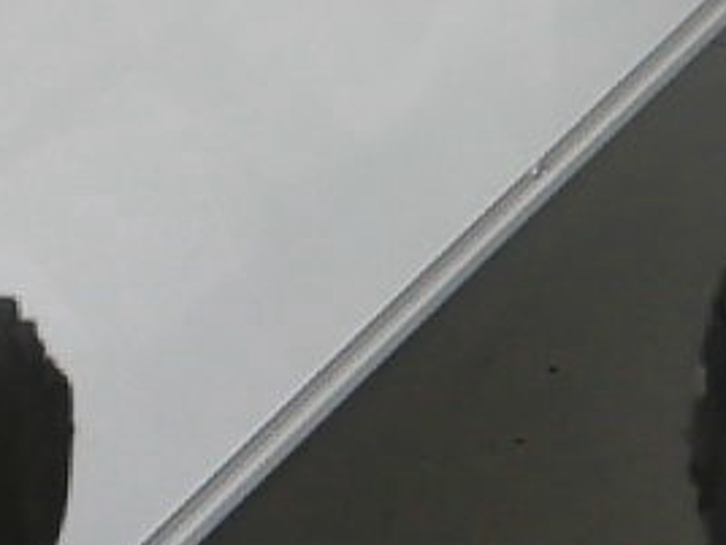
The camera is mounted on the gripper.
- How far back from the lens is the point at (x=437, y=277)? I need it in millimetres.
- 495 mm
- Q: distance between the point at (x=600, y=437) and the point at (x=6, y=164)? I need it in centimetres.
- 86.0 cm
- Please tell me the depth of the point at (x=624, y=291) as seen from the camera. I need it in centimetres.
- 120.6 cm
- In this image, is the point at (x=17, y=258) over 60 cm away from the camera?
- nope
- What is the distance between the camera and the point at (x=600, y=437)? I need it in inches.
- 45.9 in
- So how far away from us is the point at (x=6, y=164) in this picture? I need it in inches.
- 15.0 in
